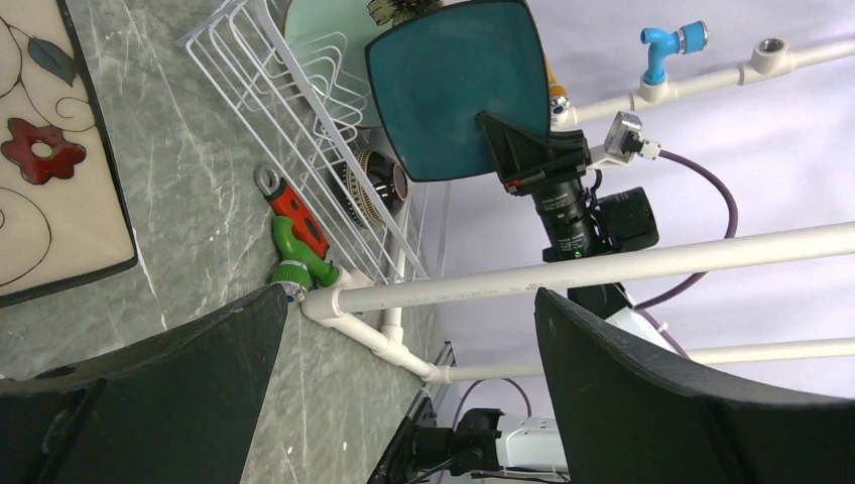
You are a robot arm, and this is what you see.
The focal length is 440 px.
[request] What is the distance that the fingertips are from the teal plate located at [454, 91]? [millimeters] Leave out the unit.
[reply] 377
